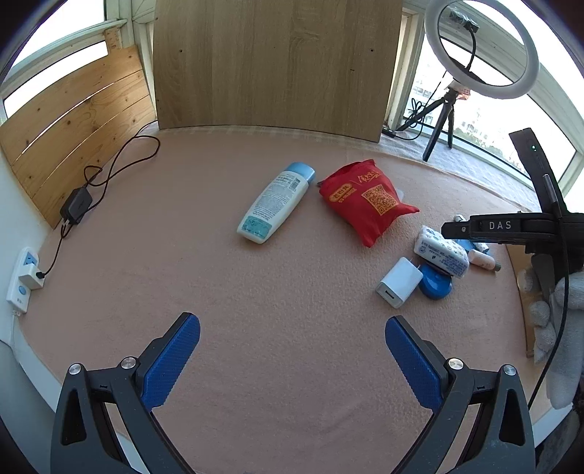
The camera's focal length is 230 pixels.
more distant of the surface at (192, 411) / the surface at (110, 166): The surface at (110, 166)
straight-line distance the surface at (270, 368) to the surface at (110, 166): 538 mm
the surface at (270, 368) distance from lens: 187 mm
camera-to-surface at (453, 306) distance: 224 mm
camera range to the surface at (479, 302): 225 mm
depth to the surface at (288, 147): 393 mm
